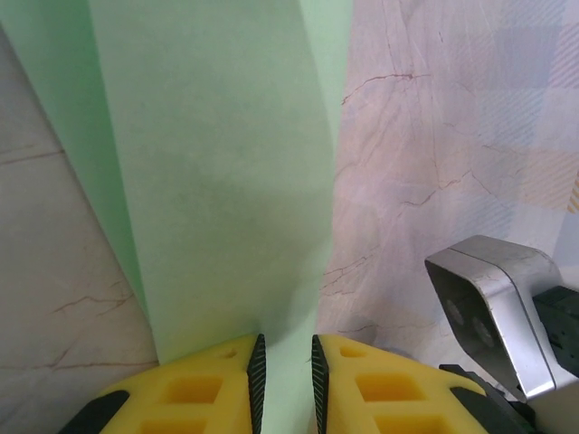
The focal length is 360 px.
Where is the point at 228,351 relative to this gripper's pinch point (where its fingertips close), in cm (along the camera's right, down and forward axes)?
(-1.3, -0.6, -1.4)

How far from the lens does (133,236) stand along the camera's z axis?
64 mm

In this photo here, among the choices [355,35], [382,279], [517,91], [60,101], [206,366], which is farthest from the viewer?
[517,91]

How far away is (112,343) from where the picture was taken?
0.07 metres

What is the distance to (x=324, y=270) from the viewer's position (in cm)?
10.9

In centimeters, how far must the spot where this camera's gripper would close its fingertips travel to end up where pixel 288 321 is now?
1.1

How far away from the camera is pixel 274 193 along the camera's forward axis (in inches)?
3.41

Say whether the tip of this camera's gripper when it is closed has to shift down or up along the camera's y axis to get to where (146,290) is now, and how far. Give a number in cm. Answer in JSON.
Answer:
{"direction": "up", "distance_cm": 2.1}

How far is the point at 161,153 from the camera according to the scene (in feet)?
0.21

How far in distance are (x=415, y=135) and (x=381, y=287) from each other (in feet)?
0.19

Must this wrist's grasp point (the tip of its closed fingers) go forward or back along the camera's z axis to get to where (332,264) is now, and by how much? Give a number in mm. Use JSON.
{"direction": "forward", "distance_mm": 18}

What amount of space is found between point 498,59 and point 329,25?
0.420ft

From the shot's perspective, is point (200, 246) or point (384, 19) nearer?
point (200, 246)

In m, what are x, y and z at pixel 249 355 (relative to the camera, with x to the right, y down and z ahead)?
(-0.008, 0.030, 0.076)

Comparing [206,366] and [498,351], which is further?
[498,351]

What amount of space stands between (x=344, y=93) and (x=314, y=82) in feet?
0.04

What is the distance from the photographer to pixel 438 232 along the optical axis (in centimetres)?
16.7

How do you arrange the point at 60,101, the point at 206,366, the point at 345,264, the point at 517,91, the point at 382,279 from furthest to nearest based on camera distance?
the point at 517,91 → the point at 382,279 → the point at 345,264 → the point at 206,366 → the point at 60,101

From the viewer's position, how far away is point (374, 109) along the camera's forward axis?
107 millimetres

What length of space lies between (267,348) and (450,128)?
0.12 m

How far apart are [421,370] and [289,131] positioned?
5.9 cm

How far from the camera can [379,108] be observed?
108 millimetres

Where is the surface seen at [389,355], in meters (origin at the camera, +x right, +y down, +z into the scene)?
(0.022, 0.029, 0.075)

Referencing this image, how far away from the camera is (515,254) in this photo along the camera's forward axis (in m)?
0.11

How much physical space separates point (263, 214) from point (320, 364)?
37 millimetres

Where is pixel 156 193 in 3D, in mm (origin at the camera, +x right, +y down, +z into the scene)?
(-24, -5, 65)
